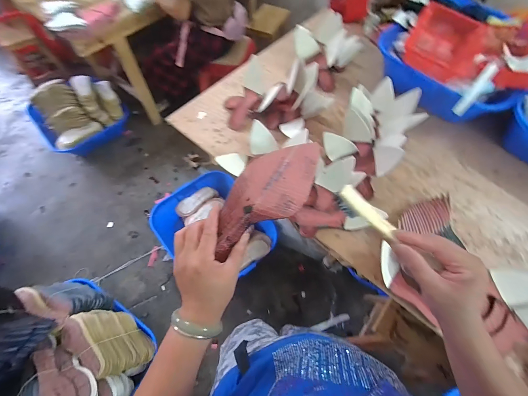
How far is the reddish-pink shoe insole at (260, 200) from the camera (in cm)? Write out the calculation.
Opposite edges: (317, 143), (216, 259)
True span ≈ 20.7 cm
Apparent span = √((317 - 216)² + (259 - 143)²) = 154 px
Focal length ≈ 260 px
Distance = focal length · true span / apparent span = 260 · 20.7 / 154 = 34.9 cm
